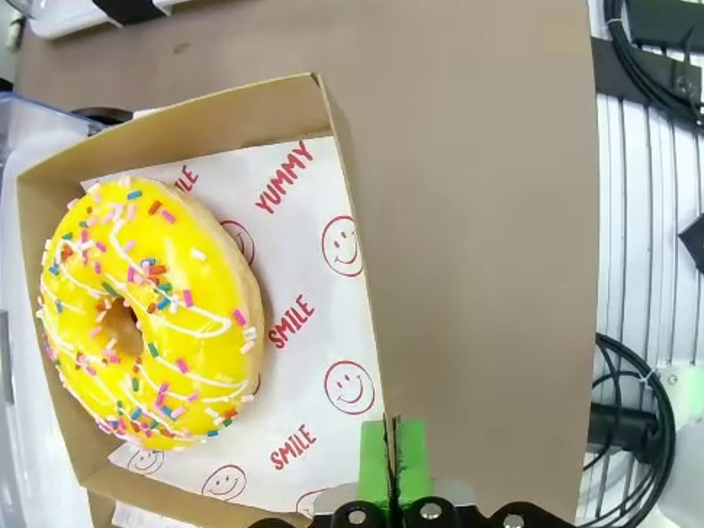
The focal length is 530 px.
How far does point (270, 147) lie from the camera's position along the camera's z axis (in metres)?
0.20

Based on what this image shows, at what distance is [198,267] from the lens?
0.18 m

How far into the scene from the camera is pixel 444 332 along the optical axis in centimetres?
39.0

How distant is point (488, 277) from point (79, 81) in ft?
1.44

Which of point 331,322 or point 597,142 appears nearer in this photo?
point 331,322

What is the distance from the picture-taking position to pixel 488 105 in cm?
38.4

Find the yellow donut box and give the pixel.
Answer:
(177, 132)

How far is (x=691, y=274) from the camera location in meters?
0.47

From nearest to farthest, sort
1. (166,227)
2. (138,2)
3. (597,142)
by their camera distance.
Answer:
(166,227) → (597,142) → (138,2)

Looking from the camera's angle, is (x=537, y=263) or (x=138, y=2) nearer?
(x=537, y=263)

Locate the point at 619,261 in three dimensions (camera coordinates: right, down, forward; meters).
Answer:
(0.275, -0.005, 0.494)

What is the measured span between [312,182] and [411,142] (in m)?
0.22

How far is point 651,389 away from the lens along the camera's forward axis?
0.47 meters

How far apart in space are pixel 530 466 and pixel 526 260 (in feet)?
0.53

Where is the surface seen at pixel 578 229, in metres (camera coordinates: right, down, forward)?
(0.170, -0.027, 0.370)

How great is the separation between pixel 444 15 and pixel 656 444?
451 mm

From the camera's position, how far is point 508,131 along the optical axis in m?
0.38

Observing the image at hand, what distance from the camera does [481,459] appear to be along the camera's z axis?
0.38 meters
